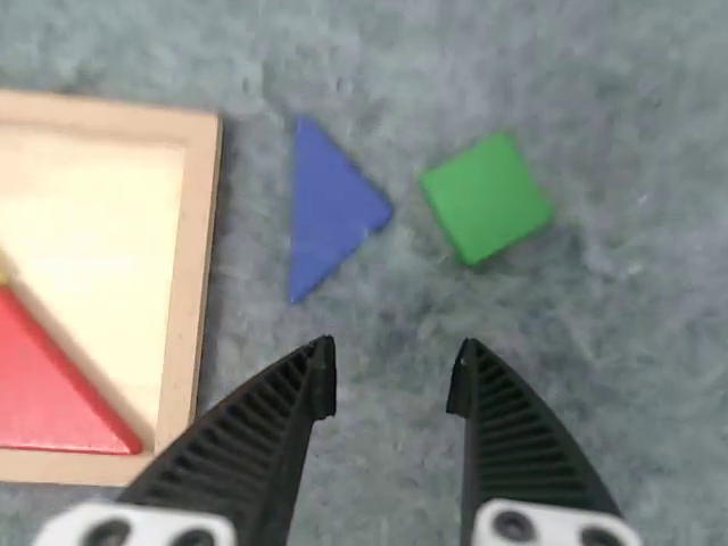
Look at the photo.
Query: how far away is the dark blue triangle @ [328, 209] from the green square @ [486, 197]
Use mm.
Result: 56 mm.
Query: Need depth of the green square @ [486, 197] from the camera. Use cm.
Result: 18.1 cm.
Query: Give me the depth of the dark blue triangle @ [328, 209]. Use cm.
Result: 17.7 cm.
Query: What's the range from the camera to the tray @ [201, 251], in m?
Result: 0.170 m.
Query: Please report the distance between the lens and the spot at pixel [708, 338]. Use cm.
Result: 19.5 cm.
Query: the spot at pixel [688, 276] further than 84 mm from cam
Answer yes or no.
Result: Yes.
